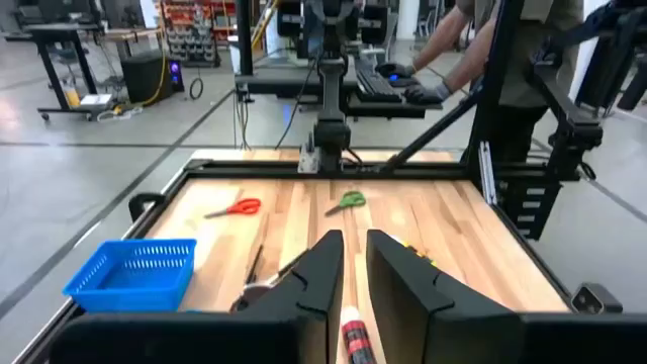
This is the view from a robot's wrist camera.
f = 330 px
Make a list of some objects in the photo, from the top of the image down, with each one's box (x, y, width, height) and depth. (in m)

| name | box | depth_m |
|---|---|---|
| black desk | [25, 23, 73, 98] | 3.407 |
| black computer tower | [121, 52, 53, 51] | 4.057 |
| black desk | [235, 65, 207, 53] | 1.203 |
| black keyboard | [356, 68, 45, 35] | 1.291 |
| green scissors | [325, 191, 42, 25] | 0.752 |
| red scissors | [204, 198, 58, 21] | 0.727 |
| blue plastic basket | [63, 240, 133, 72] | 0.536 |
| red marker | [341, 306, 35, 58] | 0.418 |

